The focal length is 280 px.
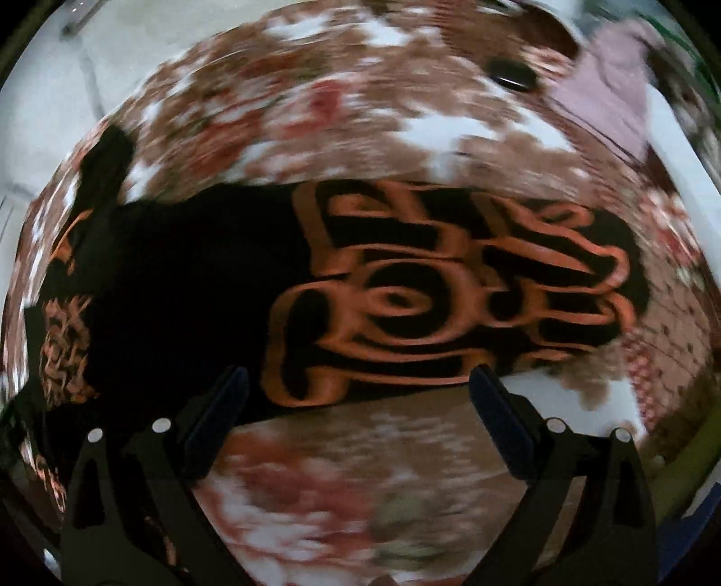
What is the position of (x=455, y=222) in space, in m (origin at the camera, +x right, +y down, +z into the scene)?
(0.080, -0.059, 0.220)

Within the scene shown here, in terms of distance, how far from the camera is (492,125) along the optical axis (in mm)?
270

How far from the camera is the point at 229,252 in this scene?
0.754ft

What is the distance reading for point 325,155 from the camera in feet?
0.898

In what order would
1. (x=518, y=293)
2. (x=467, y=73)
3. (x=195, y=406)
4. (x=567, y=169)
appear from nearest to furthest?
(x=195, y=406), (x=518, y=293), (x=567, y=169), (x=467, y=73)

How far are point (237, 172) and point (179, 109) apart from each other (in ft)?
1.038

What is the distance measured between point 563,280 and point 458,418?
145 mm

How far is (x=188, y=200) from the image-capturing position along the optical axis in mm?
258

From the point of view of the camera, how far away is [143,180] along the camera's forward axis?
1.100 feet

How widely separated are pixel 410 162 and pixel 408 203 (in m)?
0.067

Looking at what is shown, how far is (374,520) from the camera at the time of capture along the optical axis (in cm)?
15.5

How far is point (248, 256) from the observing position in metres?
0.227

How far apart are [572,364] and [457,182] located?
0.202 metres

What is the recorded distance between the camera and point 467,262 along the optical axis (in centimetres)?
20.9

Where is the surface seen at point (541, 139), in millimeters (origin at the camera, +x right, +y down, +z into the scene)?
(229, -193, 255)

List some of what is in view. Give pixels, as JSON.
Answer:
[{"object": "pale pink cloth", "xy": [608, 85]}]

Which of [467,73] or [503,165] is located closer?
[503,165]

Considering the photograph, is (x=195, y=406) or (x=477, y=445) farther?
(x=477, y=445)
